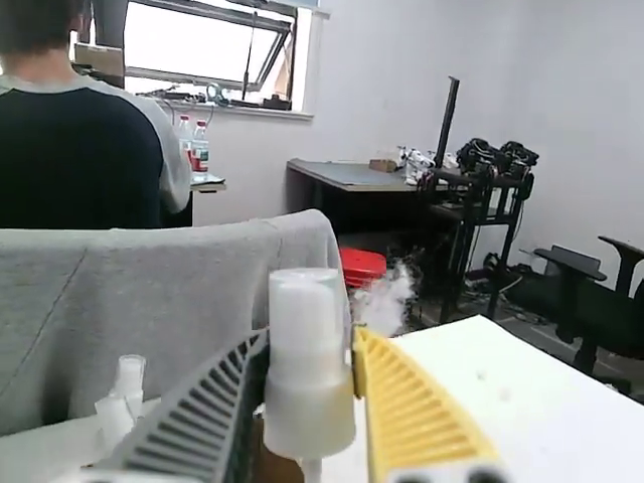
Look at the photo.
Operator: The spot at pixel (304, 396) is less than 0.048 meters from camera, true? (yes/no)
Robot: No.
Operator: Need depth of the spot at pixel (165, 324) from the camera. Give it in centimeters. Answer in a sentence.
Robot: From where the picture was taken, the spot at pixel (165, 324) is about 46.4 centimeters away.
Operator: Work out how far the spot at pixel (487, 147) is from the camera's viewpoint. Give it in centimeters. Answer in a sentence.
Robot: Measured from the camera, the spot at pixel (487, 147) is 191.4 centimeters away.
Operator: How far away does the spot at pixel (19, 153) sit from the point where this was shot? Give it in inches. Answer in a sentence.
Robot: From the lens, the spot at pixel (19, 153) is about 27.1 inches away.
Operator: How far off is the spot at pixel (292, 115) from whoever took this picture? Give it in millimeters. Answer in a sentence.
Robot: The estimated depth of the spot at pixel (292, 115) from the camera is 2207 millimeters.
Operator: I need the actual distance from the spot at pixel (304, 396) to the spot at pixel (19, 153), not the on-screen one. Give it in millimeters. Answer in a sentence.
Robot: As the crow flies, the spot at pixel (304, 396) to the spot at pixel (19, 153) is 755 millimeters.
